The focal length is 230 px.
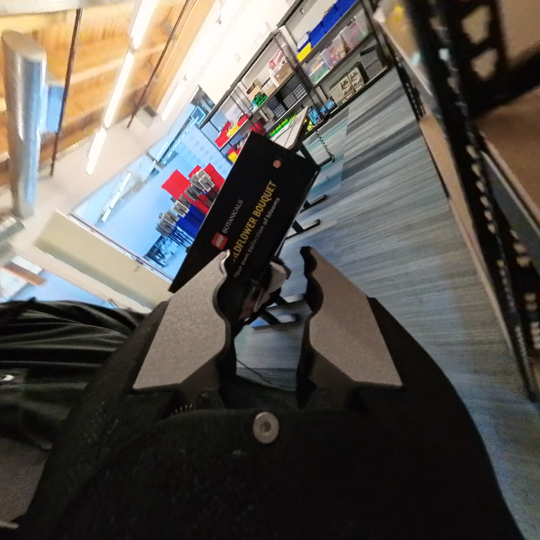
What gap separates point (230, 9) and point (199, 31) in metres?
1.126

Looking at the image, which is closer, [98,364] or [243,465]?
[243,465]

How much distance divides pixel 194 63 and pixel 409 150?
494.5cm

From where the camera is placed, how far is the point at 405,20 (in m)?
0.616

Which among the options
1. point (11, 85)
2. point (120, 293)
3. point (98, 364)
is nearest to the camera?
point (98, 364)

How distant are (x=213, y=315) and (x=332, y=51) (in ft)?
18.616

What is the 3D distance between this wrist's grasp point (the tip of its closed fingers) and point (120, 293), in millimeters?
5152

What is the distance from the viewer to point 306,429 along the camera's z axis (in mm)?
50

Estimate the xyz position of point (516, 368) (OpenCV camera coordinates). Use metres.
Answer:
(1.008, 0.401, 0.926)

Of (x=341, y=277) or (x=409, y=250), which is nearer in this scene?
(x=341, y=277)

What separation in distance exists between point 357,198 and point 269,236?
2527 mm

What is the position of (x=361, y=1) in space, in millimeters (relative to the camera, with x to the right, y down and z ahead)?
(1424, -4173, 3525)

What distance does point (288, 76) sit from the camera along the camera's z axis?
4.409m

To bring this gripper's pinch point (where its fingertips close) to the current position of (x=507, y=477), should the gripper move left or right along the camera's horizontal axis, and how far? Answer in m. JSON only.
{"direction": "right", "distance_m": 0.828}

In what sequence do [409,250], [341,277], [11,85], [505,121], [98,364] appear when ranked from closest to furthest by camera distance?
1. [341,277]
2. [505,121]
3. [98,364]
4. [409,250]
5. [11,85]

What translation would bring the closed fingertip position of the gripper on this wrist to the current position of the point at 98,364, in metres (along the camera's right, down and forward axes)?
(-0.226, 0.138, 0.147)

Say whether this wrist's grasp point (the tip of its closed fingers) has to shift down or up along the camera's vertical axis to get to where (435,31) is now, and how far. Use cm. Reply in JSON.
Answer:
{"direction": "up", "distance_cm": 23.0}

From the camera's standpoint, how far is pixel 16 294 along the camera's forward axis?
392.2 cm

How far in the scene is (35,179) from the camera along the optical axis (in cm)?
324.7

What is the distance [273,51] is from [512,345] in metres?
6.125

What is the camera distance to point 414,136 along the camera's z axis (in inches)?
93.00

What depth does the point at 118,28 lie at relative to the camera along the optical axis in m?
3.693

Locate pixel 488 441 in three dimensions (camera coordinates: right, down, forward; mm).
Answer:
(832, 652, 862)

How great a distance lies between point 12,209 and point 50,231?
0.764 metres

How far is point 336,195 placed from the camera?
274.6 centimetres

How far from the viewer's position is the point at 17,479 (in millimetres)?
191
